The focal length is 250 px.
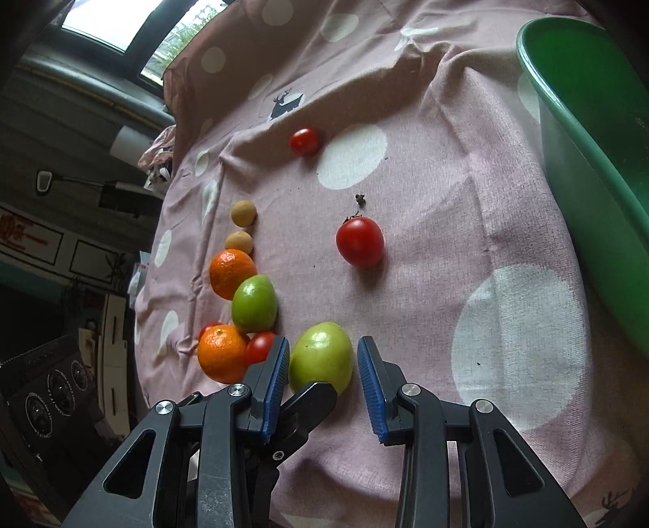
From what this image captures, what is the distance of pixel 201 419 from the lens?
0.212ft

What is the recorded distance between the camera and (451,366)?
0.336ft

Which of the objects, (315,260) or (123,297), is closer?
(315,260)

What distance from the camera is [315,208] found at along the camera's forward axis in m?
0.193

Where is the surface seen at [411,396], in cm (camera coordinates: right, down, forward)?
(2.9, 3.9, 7.3)

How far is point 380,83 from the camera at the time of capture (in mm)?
159

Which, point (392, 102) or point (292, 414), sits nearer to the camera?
point (292, 414)

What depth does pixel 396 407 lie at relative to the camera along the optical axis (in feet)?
0.236

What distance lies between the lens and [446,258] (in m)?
0.118

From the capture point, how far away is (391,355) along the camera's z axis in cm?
12.6

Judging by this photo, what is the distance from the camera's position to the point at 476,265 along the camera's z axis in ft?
0.332

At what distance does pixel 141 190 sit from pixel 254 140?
123.7 cm

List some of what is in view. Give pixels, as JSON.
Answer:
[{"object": "framed sign", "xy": [29, 240]}]

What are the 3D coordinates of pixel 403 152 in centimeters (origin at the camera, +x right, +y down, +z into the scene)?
(5.8, -9.1, 15.7)

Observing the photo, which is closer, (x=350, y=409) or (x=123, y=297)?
(x=350, y=409)

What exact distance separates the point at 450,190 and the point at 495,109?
0.195 ft

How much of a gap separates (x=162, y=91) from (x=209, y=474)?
152.3 cm

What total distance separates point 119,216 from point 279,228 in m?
2.025
